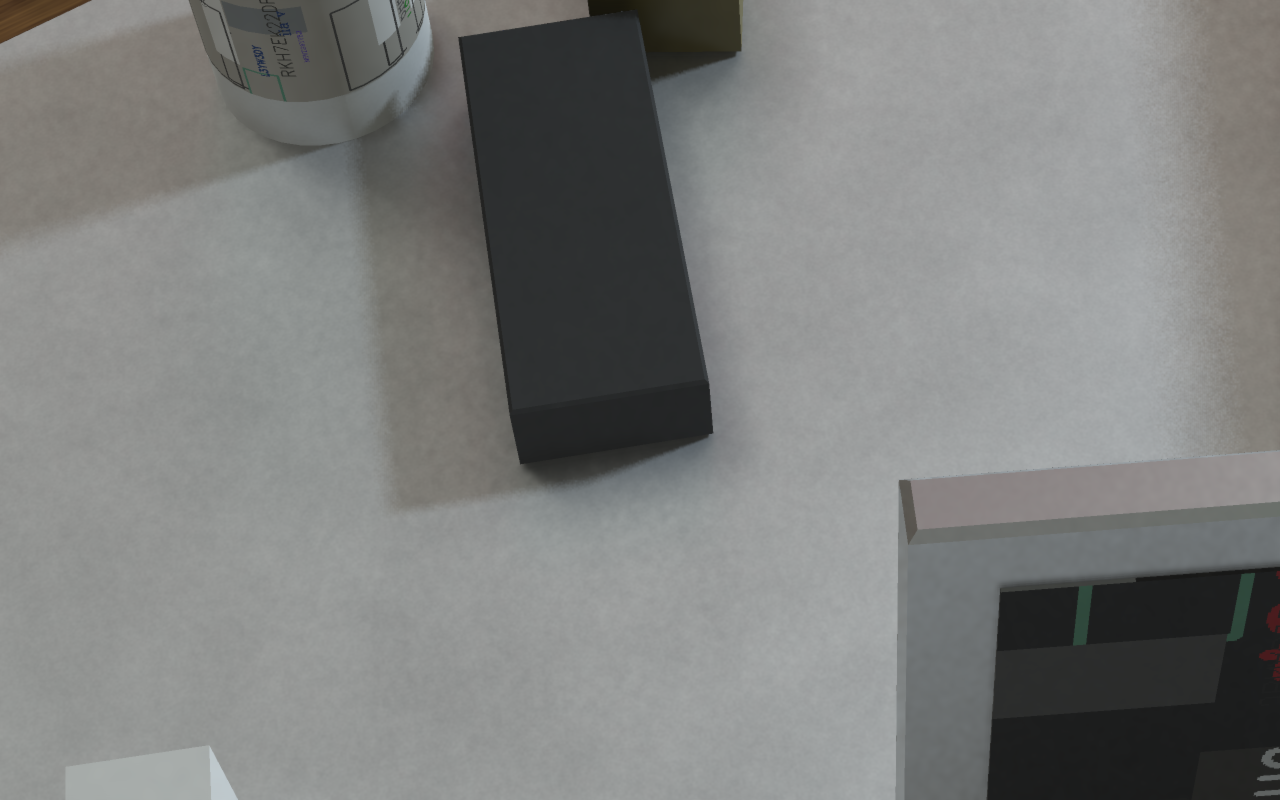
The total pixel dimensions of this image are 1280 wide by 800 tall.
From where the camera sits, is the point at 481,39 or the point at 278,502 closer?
the point at 278,502

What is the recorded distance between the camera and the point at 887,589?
45.7 cm

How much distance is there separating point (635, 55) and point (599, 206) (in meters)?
0.041

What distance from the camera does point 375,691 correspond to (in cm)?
45.3

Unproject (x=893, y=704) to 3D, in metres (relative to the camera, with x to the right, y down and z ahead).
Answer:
(0.047, 0.057, 0.444)

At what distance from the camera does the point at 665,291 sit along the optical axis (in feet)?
1.556

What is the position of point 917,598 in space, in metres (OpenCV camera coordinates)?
(0.027, 0.019, 0.232)

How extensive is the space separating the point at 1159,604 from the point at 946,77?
30.5 cm

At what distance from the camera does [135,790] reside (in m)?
0.417

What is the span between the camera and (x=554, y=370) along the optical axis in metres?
0.466

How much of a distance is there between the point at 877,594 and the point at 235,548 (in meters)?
0.127

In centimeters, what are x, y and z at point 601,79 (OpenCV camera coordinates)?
(-0.8, -6.8, 50.5)

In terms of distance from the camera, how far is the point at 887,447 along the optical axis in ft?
1.556

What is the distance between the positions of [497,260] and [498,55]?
2.14 inches

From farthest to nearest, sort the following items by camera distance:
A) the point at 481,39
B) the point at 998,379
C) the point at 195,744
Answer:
the point at 481,39, the point at 998,379, the point at 195,744

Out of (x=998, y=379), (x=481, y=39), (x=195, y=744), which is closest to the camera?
(x=195, y=744)

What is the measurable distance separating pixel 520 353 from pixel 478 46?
0.265 ft

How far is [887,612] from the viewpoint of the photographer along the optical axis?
17.89 inches

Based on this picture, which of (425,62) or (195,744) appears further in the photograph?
(425,62)

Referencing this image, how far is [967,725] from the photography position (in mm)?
250

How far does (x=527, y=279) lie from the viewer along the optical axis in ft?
1.569

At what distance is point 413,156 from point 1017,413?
0.474ft

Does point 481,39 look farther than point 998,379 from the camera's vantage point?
Yes
